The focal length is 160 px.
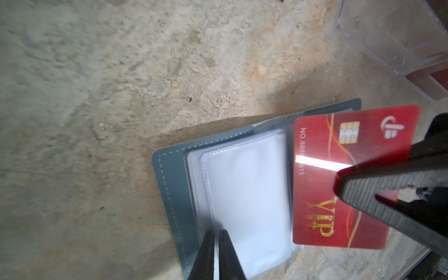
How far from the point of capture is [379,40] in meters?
0.13

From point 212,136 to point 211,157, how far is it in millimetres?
11

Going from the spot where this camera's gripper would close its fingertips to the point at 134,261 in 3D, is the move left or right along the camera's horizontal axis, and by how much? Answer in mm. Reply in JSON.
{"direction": "left", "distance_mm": 45}

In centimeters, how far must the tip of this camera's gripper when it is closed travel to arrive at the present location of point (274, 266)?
6.0

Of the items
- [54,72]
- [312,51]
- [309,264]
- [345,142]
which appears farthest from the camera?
[309,264]

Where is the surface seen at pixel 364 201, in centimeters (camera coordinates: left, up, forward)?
(-8.2, -2.7, 8.6)

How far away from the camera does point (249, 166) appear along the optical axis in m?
0.09

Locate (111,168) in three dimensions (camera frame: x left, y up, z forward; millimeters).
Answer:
(51, -9, 76)

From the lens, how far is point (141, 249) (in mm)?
88

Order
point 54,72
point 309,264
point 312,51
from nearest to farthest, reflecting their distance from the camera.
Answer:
point 54,72 → point 312,51 → point 309,264

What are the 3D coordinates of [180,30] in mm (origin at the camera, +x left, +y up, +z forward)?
(18, 55, 77)

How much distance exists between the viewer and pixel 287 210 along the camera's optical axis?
11.0 centimetres

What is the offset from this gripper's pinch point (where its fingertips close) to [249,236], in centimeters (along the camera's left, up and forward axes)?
(-2.4, -0.3, 1.0)

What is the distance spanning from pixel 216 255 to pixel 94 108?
0.327ft

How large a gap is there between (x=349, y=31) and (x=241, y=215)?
5.86 inches

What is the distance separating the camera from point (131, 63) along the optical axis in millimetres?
72

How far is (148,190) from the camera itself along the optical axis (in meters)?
0.08

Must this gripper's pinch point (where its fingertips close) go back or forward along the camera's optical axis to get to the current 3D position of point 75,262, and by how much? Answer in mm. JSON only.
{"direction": "back", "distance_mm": 18}

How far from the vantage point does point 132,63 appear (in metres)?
0.07

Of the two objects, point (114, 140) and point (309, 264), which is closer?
point (114, 140)

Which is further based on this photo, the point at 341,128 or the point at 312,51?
the point at 312,51

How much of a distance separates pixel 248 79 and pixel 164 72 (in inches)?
1.91

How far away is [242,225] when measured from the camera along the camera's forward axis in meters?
0.10

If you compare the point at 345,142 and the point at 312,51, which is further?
the point at 312,51

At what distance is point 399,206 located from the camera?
8.8 centimetres

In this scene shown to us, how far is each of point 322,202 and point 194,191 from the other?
7.9cm

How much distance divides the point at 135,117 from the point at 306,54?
0.384 ft
